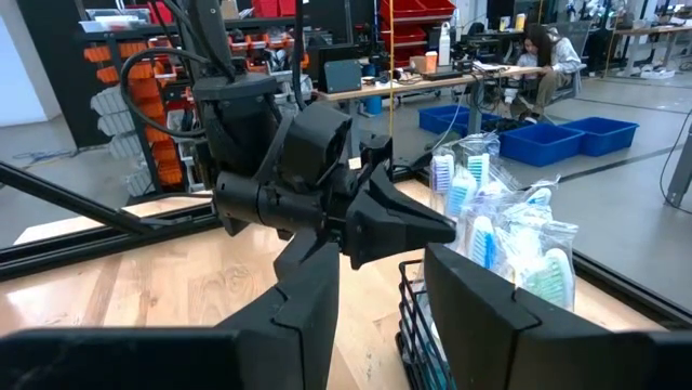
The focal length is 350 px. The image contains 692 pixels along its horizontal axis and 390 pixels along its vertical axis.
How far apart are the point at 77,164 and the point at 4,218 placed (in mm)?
1149

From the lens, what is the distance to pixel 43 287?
471 mm

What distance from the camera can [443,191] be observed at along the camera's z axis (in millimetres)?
268

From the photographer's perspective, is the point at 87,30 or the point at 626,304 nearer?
the point at 626,304

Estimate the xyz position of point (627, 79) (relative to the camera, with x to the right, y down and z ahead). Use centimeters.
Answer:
(415.5, -173.2, 510.9)

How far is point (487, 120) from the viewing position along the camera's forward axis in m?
3.252

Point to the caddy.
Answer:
(416, 314)

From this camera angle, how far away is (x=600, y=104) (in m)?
4.197

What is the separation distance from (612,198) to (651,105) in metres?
2.777

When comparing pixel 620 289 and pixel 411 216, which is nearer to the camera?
pixel 411 216

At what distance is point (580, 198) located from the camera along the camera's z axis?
2.303 meters

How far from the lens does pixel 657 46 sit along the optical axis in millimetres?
4812

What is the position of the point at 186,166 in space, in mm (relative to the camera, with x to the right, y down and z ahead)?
(-1107, -208, 2388)

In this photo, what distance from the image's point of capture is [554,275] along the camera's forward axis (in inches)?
5.58

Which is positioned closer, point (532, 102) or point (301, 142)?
point (301, 142)

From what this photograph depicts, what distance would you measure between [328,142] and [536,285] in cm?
15.4

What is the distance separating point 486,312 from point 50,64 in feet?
15.515

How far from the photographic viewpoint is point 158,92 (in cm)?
217.9
